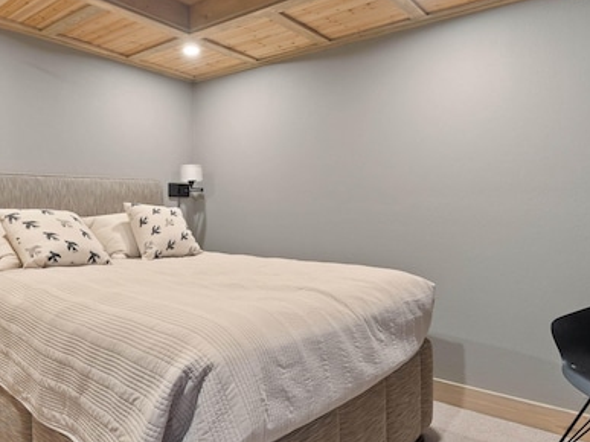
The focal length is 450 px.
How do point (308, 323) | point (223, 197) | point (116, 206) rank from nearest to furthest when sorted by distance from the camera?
point (308, 323) → point (116, 206) → point (223, 197)

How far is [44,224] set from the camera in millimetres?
2571

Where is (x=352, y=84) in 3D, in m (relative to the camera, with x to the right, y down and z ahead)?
(0.41, -0.99, 3.30)

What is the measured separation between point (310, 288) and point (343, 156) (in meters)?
1.70

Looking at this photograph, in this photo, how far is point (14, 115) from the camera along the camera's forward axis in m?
2.85

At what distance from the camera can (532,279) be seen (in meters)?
2.68

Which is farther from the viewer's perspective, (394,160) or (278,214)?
(278,214)

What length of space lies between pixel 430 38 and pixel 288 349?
2.42 metres

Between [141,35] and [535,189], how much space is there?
8.91 feet

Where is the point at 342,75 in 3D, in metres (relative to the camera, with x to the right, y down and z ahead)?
(0.34, -1.07, 3.35)

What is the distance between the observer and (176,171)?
13.4 feet

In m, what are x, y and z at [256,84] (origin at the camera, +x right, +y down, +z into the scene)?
(-0.33, -1.17, 3.84)

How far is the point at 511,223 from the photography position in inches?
108

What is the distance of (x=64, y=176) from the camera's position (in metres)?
3.11

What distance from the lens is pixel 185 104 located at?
418 centimetres

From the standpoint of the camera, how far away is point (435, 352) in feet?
9.84

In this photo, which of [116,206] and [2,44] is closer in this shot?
[2,44]

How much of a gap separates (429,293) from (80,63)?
2.90 m

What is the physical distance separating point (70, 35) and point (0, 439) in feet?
8.41

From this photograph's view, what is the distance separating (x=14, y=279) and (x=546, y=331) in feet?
9.19

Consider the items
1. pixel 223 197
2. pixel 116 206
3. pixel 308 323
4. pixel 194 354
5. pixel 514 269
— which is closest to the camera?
pixel 194 354

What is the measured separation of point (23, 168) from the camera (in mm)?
2904
